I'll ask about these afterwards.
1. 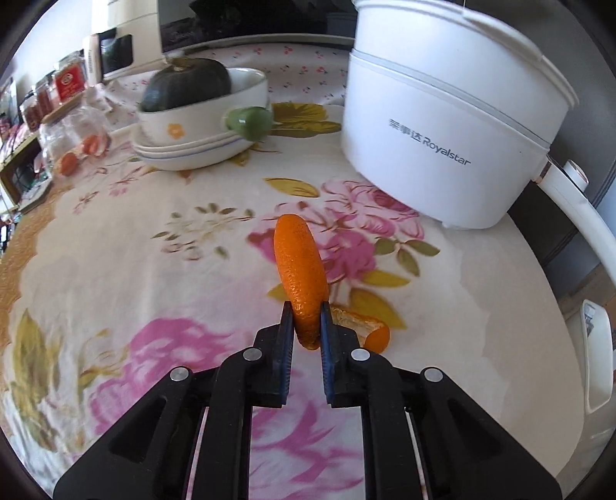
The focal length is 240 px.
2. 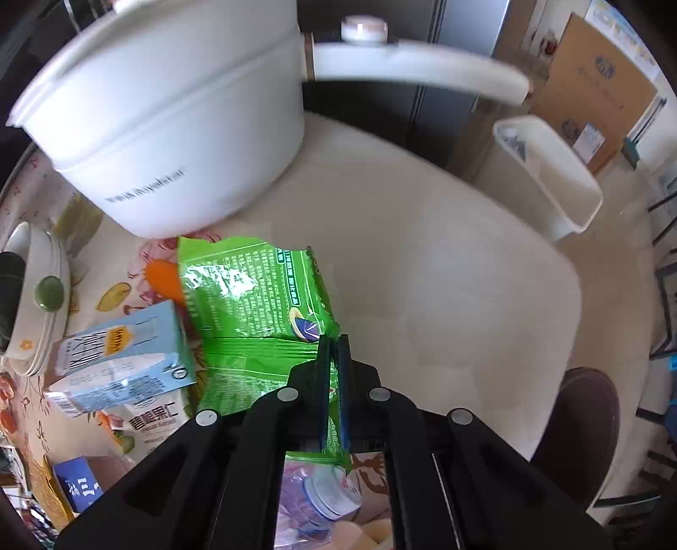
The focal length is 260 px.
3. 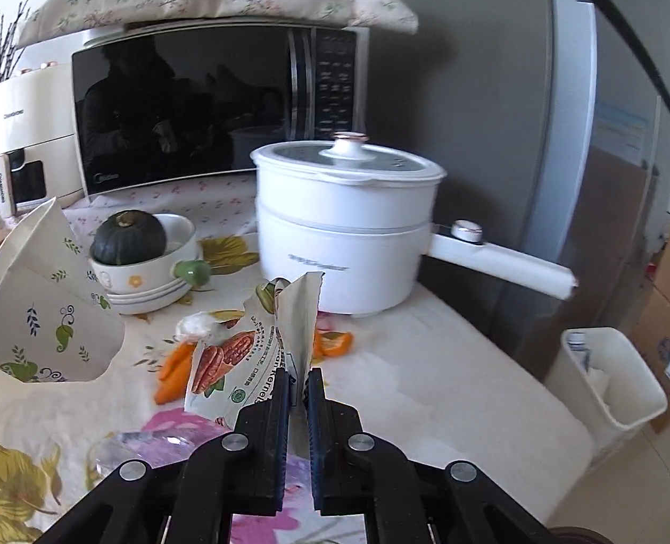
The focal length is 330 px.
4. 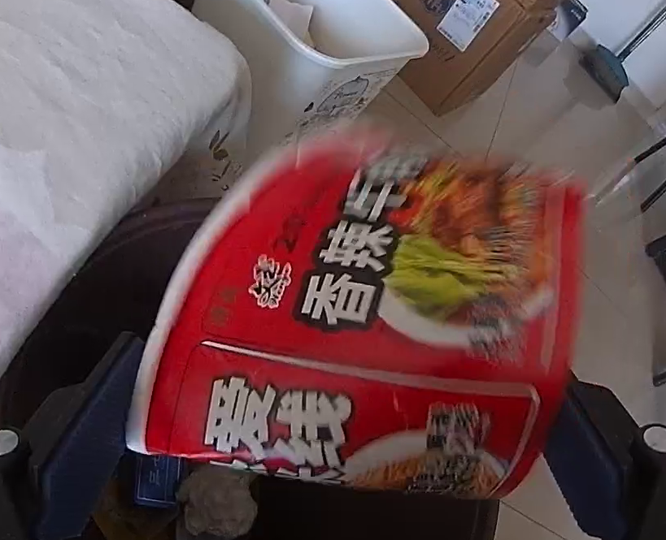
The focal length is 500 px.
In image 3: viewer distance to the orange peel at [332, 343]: 34 centimeters.
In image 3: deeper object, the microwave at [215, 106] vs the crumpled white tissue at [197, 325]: The microwave.
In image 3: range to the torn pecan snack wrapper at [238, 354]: 14 centimeters.
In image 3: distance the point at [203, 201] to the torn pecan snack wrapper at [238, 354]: 46 centimeters.
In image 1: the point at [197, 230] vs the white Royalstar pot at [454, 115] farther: The point at [197, 230].
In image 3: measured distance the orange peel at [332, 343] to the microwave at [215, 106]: 39 centimeters.
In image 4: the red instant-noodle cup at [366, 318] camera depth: 9 centimeters.
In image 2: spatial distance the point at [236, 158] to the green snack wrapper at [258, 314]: 9 centimeters.
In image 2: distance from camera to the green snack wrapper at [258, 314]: 15 centimeters.
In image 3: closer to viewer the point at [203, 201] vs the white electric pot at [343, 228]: The white electric pot at [343, 228].
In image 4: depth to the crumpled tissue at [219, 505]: 37 centimeters.
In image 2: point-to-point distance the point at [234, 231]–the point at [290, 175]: 7 centimeters.
